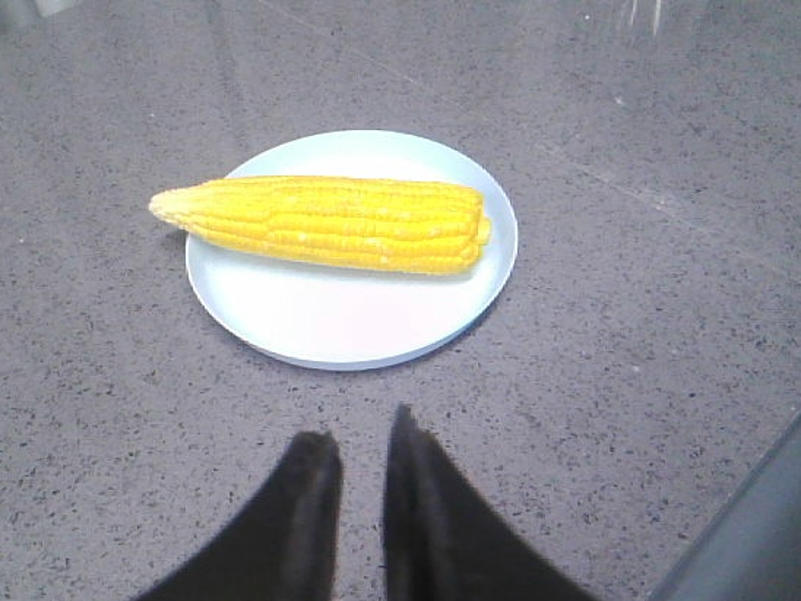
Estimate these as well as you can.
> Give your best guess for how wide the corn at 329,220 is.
4.5 centimetres wide.
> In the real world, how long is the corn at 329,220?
About 18.3 centimetres.
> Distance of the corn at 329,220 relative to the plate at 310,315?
Roughly 5.2 centimetres.
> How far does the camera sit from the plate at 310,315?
I'd estimate 38.0 centimetres.
